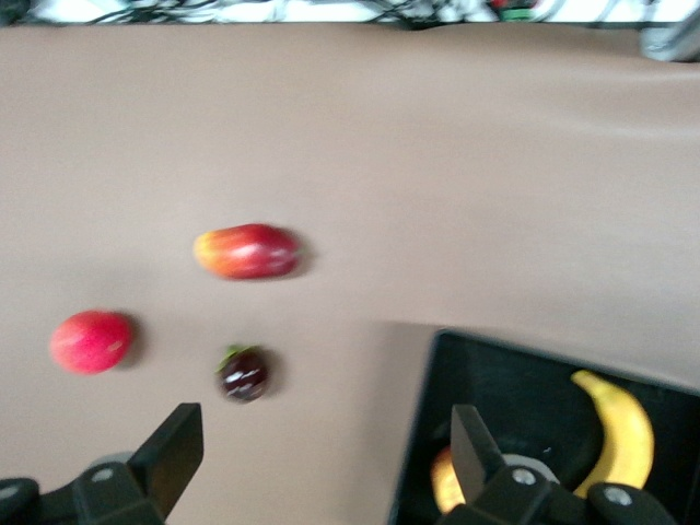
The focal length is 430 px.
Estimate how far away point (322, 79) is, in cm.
50.7
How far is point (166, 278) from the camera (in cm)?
53.8
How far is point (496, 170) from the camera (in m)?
0.477
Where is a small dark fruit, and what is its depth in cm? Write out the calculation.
Location: (243, 372)
Edges: (221, 385), (268, 366)
Span in the image = sqrt((268 - 221)^2 + (385 - 366)^2) = 51 px
Real span ≈ 5.4 cm
Depth = focal length * real span / span in the image = 430 * 5.4 / 51 = 45.5 cm
